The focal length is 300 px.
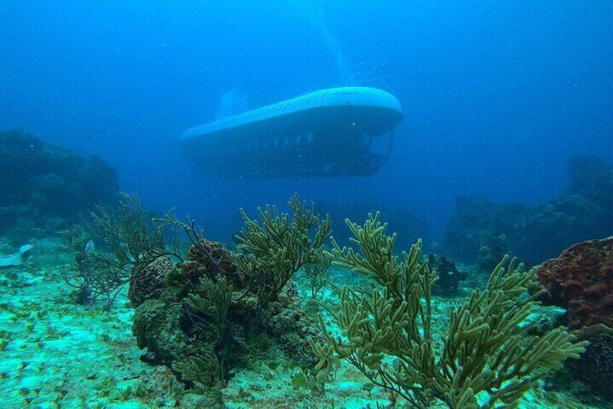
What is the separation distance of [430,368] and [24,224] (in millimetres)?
18769

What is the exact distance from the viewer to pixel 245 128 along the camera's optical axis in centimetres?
2116

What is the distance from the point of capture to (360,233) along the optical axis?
264 cm

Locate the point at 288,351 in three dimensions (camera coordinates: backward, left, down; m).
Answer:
(-3.56, 0.21, 1.77)

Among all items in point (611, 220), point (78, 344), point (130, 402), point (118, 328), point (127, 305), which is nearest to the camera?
point (130, 402)

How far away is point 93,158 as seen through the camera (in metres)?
22.0

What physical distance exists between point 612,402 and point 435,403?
2.06 m

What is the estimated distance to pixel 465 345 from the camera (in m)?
2.16

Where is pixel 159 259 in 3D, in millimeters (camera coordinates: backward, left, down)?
(-4777, 2383, 890)

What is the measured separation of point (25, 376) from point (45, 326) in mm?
1950

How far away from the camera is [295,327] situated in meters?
3.74

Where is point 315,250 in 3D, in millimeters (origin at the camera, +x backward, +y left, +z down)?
(-4004, -123, 618)

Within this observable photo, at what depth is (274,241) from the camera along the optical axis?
13.0 feet

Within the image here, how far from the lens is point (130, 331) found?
4668 mm

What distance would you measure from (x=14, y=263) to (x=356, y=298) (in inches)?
417

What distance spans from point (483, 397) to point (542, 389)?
2.94ft

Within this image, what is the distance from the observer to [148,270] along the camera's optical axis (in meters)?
4.71

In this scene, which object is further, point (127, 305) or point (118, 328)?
point (127, 305)

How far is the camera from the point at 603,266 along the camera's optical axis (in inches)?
158

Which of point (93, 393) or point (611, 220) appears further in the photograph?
point (611, 220)

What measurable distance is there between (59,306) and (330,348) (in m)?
6.25

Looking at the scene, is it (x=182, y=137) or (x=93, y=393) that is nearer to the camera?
(x=93, y=393)

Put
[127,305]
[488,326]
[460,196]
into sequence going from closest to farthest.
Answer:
1. [488,326]
2. [127,305]
3. [460,196]
